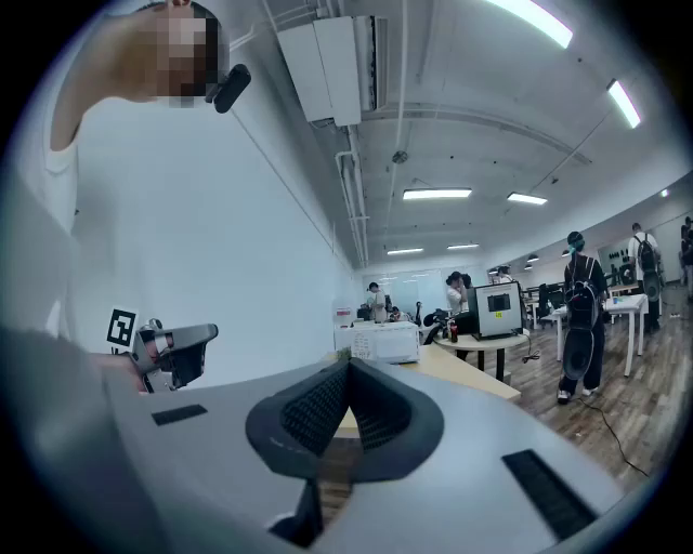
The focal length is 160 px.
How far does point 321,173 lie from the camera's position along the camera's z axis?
2341 mm

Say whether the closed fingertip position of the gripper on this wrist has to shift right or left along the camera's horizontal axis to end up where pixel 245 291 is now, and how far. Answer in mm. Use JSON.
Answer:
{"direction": "left", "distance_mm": 488}

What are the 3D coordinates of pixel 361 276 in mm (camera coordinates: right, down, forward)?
(469, -57, 6108)

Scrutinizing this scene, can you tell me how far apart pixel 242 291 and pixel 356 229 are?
3006mm

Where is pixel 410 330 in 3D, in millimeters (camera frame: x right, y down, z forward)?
(408, 345, 1006)

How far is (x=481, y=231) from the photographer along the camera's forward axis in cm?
512.6

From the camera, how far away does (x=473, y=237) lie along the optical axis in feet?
17.26

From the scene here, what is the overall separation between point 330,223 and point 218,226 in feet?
8.10

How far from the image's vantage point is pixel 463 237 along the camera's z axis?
5.38 metres

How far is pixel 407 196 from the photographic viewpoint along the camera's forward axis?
2.44m

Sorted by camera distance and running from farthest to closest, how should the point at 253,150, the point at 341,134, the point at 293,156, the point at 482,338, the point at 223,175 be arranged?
1. the point at 341,134
2. the point at 293,156
3. the point at 482,338
4. the point at 253,150
5. the point at 223,175

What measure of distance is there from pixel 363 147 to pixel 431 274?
4.84 metres

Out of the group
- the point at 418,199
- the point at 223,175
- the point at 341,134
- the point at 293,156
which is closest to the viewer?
the point at 223,175

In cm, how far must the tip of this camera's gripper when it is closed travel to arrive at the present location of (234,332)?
71.7

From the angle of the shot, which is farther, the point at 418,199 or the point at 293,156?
the point at 418,199

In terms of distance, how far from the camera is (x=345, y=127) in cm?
132.8

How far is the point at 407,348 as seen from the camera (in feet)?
3.21

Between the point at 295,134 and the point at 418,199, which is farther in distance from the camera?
the point at 418,199

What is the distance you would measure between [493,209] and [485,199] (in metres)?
0.79

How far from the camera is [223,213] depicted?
22.88 inches

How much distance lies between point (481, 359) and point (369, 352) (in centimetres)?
156.5

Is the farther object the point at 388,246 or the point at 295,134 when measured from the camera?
the point at 388,246

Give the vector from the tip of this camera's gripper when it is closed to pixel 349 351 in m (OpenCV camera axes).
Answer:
(0.011, 0.519, 1.107)

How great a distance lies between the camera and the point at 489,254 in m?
5.01

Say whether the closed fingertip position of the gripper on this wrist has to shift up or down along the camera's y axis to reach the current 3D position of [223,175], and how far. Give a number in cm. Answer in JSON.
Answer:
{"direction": "up", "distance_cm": 51.5}

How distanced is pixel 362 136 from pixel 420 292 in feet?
16.92

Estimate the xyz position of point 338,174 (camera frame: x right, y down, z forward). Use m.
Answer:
(-0.196, -1.980, 2.821)
